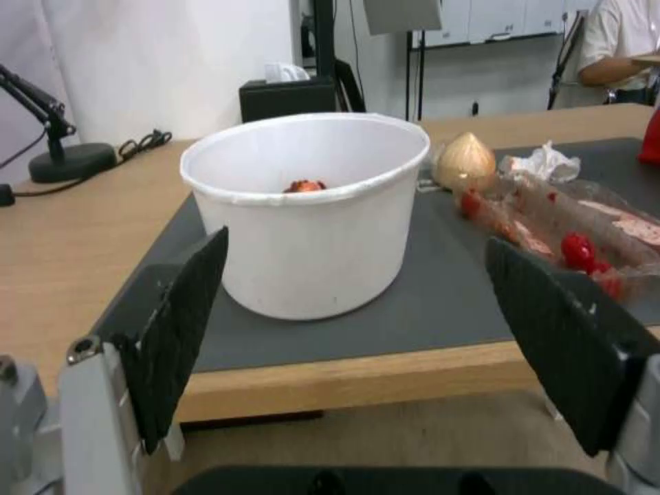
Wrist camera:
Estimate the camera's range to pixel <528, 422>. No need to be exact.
115 cm
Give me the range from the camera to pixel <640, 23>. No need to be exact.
169 cm
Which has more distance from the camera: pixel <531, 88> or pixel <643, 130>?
Pixel <531, 88>
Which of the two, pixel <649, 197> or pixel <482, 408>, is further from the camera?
Pixel <482, 408>
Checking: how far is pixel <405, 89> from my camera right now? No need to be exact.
285 cm
